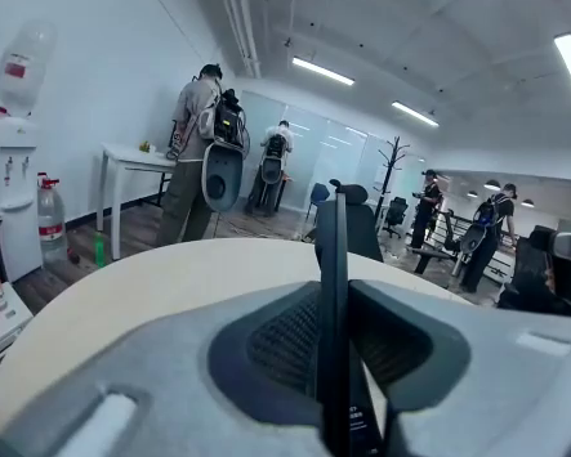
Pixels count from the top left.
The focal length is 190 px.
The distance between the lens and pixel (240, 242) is 0.63 metres.
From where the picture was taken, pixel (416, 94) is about 3.07 metres away.
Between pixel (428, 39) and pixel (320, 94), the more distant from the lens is pixel (320, 94).
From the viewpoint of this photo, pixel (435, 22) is 1.26 metres away.
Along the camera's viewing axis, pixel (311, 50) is 3.02 metres out.
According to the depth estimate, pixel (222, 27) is 2.13 metres from the camera.
